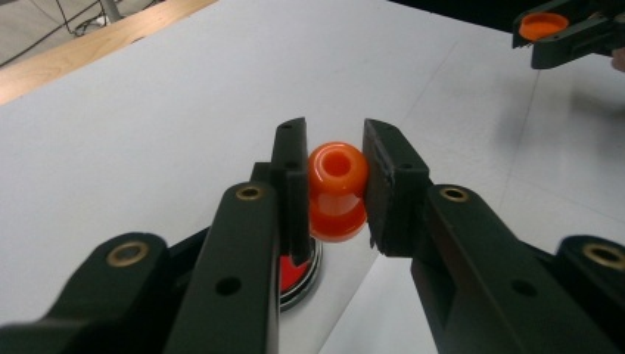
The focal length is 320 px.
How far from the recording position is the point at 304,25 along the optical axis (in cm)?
38.3

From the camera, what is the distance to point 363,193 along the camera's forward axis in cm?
10.3

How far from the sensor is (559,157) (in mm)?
259

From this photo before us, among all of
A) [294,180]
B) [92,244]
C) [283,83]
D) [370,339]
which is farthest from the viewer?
[283,83]

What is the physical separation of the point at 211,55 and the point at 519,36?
0.277m

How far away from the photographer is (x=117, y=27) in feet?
1.306

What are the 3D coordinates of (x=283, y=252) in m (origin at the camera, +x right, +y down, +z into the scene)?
(-0.008, 0.020, 0.086)

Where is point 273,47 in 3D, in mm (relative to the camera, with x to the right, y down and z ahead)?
(-43, -140, 347)

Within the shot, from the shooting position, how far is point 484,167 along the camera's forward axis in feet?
0.812

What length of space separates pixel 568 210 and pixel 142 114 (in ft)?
1.107

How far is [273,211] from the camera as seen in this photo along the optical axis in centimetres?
7.0

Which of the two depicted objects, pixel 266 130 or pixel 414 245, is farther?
pixel 266 130

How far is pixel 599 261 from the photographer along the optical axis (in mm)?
58

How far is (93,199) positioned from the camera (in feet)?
0.698

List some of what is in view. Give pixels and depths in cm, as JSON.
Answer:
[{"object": "orange stamp", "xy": [336, 191], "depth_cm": 9.9}]

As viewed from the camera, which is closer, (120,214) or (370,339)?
(370,339)

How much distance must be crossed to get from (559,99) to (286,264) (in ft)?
1.023

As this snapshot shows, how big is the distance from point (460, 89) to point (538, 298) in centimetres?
30.5
